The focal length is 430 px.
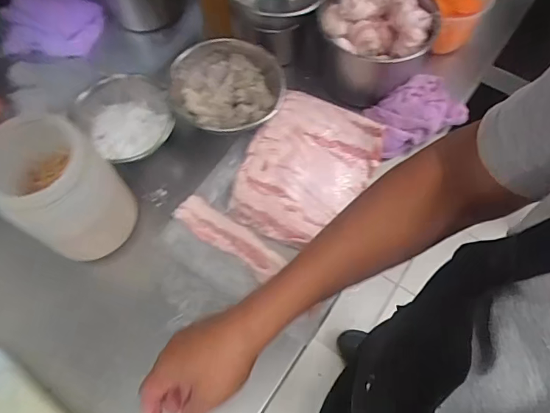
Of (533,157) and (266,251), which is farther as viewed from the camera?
(266,251)

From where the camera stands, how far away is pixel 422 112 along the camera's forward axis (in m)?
0.64

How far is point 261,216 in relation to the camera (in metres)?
0.60

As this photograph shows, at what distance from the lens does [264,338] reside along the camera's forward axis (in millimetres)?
396

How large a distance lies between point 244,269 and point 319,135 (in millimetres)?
232

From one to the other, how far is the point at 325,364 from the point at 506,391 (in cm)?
114.5

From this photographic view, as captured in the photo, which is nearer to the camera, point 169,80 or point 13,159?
point 13,159

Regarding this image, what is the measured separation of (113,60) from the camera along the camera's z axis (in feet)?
2.66

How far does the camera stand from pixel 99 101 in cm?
63.8

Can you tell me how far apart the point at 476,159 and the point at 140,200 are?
44.6 cm

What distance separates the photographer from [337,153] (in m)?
0.64

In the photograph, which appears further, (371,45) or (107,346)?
(371,45)

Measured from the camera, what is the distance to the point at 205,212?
618mm

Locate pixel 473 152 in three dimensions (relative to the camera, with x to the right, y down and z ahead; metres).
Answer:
(0.178, -0.049, 0.384)

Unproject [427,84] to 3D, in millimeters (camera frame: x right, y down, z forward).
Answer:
(231, -184, 647)

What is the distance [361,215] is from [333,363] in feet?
3.37

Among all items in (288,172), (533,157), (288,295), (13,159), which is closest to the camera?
(533,157)

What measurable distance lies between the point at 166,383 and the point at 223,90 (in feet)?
1.41

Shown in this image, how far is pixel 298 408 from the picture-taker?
1266mm

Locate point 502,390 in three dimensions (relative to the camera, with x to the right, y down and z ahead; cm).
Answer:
(11.6, 9.4, 21.8)

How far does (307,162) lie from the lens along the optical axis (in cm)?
63.3

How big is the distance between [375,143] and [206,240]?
0.941 ft

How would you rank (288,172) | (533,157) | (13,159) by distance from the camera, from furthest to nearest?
(288,172)
(13,159)
(533,157)
